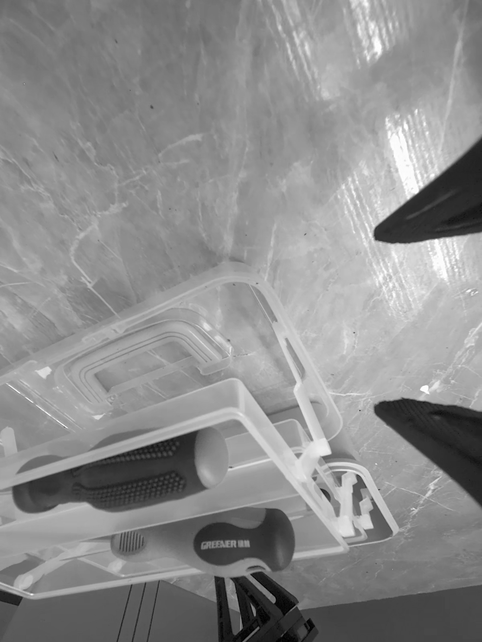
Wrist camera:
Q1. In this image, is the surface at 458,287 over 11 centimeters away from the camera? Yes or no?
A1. yes

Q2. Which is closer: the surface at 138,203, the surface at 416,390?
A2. surface at 138,203

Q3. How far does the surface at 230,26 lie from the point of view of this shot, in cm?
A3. 13.4

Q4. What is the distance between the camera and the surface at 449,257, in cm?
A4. 19.8

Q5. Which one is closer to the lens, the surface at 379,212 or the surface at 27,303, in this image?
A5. surface at 379,212

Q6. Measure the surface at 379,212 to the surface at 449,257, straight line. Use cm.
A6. 6.2

